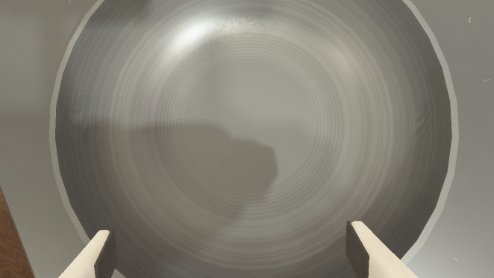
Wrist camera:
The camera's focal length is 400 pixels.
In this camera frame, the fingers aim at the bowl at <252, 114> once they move up.
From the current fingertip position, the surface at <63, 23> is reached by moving 11.0cm left, 7.1cm up and 13.9cm forward.
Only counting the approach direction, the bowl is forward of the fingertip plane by 9.6cm.
